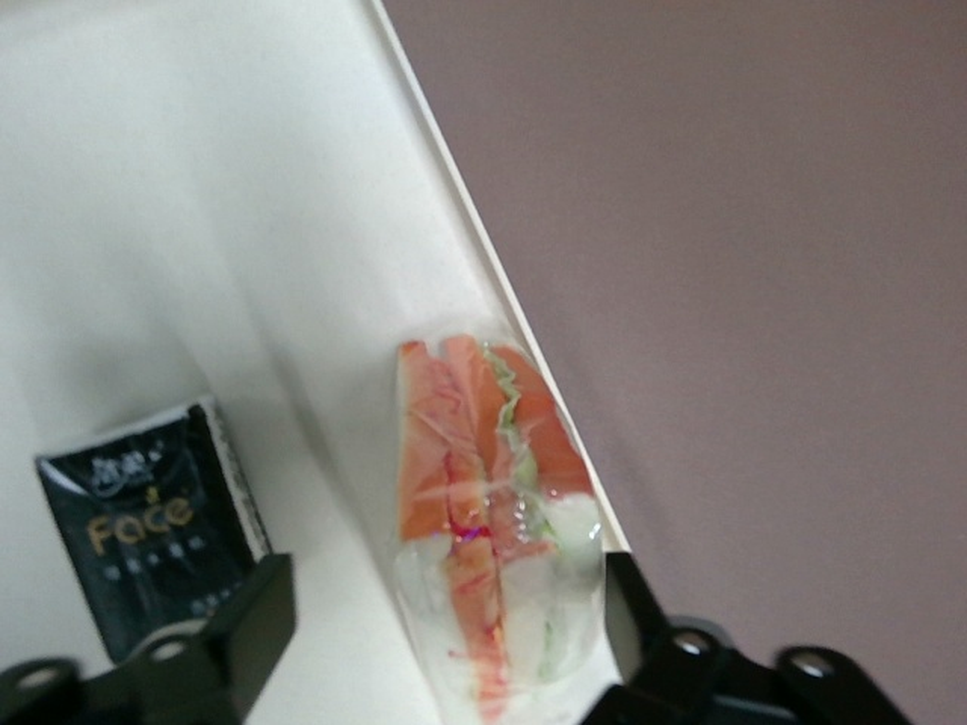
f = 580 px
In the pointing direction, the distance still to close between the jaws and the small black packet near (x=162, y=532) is 3.2 cm.
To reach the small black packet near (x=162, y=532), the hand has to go left.
